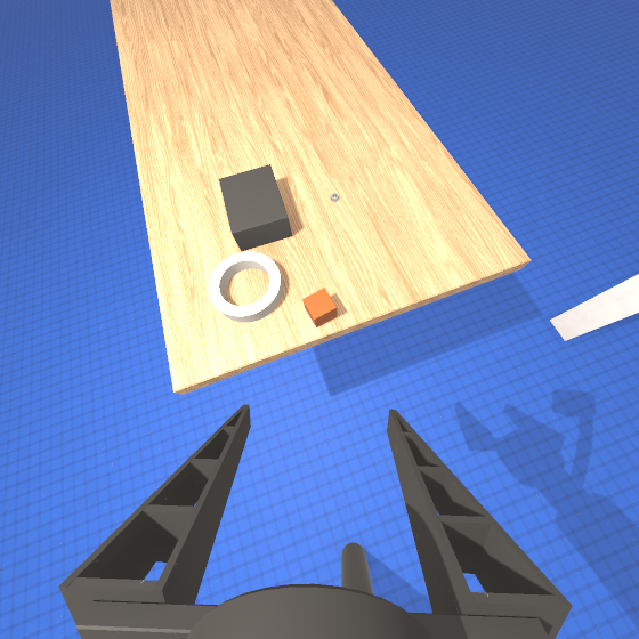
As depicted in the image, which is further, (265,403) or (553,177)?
(553,177)

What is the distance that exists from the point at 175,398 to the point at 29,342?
0.863 metres

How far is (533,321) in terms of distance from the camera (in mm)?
1292

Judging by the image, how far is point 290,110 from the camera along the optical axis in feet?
1.933

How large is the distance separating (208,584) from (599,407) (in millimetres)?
1653

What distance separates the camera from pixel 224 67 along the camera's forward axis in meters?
0.658

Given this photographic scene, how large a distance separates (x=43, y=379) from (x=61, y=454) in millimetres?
382

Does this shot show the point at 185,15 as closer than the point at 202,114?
No

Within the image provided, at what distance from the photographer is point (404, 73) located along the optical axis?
198.1 centimetres

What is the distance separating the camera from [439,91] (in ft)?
6.195

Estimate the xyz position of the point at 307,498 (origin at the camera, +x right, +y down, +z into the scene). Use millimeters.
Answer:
(-47, 695, 1105)

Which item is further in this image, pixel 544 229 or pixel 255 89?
pixel 544 229

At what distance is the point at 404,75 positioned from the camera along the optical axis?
1973 mm

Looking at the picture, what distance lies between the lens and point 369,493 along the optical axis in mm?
1096

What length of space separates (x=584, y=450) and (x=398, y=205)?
128.8 cm

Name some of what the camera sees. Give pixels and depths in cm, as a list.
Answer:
- cube [320,307]: 38.6 cm
- box [255,208]: 44.0 cm

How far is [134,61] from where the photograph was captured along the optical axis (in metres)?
0.694

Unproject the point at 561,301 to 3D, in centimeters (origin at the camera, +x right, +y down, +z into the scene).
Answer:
(112.3, -8.2, 131.5)
